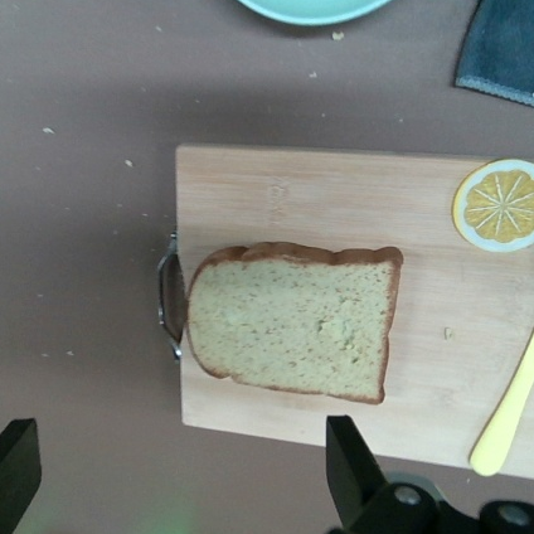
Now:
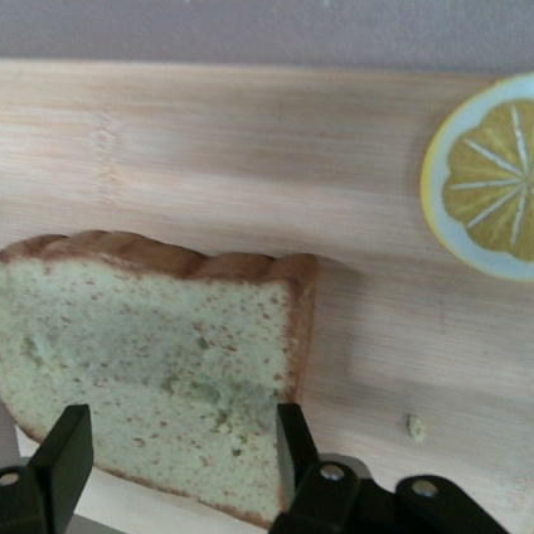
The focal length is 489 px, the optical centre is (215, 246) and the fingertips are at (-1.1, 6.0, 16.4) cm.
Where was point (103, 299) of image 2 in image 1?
[281, 280]
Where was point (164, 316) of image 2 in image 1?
[319, 286]
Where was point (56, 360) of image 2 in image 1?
[240, 321]
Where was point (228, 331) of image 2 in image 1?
[356, 291]
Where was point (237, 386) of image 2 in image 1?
[358, 321]
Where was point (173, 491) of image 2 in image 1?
[311, 392]
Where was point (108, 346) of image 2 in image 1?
[280, 308]
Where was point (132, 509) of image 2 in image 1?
[266, 418]
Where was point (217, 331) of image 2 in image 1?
[350, 291]
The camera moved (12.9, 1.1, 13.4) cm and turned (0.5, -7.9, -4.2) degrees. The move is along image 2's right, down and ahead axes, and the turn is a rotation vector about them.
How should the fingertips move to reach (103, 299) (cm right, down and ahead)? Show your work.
Same point in image 1: (281, 280)
Lens distortion: small
With the camera's turn undone = (281, 280) rotated by (-0.5, 7.9, 4.2) degrees = (348, 293)
Shift in x = 348 - 103 = 245 px
Pixels from centre = 348 - 215 = 133 px
Depth = (focal length * move right - pixels from centre * move ahead) / shift = (489 * 12.9 - 133 * 13.4) / 245 = (6308.1 - 1782.2) / 245 = 4525.9 / 245 = 18.5 cm
Right of the camera = (x - centre x) * depth / focal length = (103 - 215) * 18.5 / 489 = -4.2 cm
Down from the camera = (y - centre y) * depth / focal length = (299 - 246) * 18.5 / 489 = 2.0 cm
From the fingertips = (right, down, depth) - fingertips = (-4.2, 2.0, 18.5) - (-1.1, 6.0, 16.4) = (-3.1, -4.0, 2.1) cm
Between the fingers? no
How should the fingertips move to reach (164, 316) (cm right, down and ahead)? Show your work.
Same point in image 1: (319, 286)
Lens distortion: small
With the camera's turn undone = (319, 286) rotated by (-0.5, 7.9, 4.2) degrees = (389, 302)
Shift in x = 389 - 164 = 225 px
Pixels from centre = 389 - 215 = 174 px
Depth = (focal length * move right - pixels from centre * move ahead) / shift = (489 * 12.9 - 174 * 13.4) / 225 = (6308.1 - 2331.6) / 225 = 3976.5 / 225 = 17.7 cm
Right of the camera = (x - centre x) * depth / focal length = (164 - 215) * 17.7 / 489 = -1.8 cm
Down from the camera = (y - centre y) * depth / focal length = (316 - 246) * 17.7 / 489 = 2.5 cm
From the fingertips = (right, down, depth) - fingertips = (-1.8, 2.5, 17.7) - (-1.1, 6.0, 16.4) = (-0.7, -3.5, 1.3) cm
Between the fingers? no
